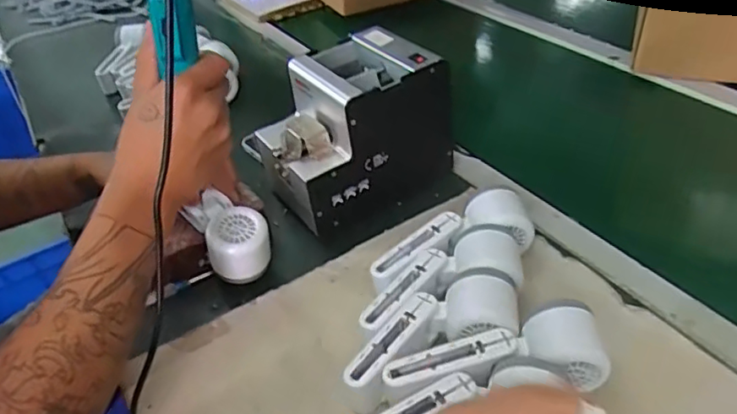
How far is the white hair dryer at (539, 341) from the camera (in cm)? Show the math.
Opposite edges: (382, 370), (610, 362)
True span ≈ 17.4 cm
Span in the image = √((610 - 382)² + (370 - 362)²) = 228 px
Focal length ≈ 600 px
Distance from the camera = focal length × true span / span in the image = 600 × 17.4 / 228 = 45.8 cm
